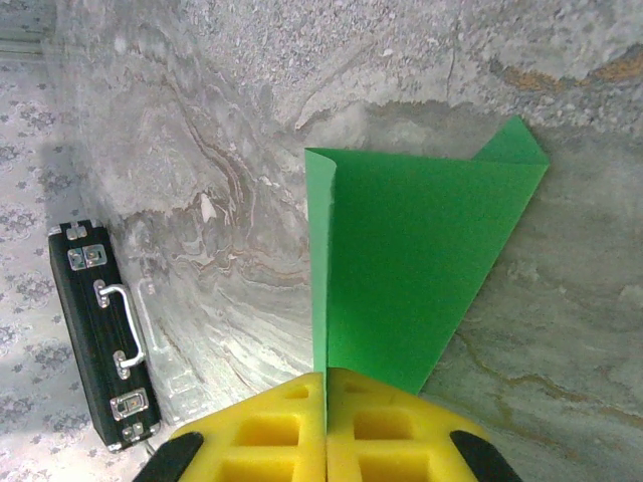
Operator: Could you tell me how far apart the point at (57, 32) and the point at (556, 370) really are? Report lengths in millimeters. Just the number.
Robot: 667
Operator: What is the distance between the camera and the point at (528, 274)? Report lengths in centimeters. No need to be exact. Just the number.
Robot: 9
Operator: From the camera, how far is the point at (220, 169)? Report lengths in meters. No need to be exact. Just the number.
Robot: 0.22
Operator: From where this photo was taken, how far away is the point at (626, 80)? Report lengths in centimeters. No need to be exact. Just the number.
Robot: 7
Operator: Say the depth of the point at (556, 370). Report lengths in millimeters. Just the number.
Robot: 94
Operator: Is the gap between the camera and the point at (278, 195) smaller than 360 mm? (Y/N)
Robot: Y
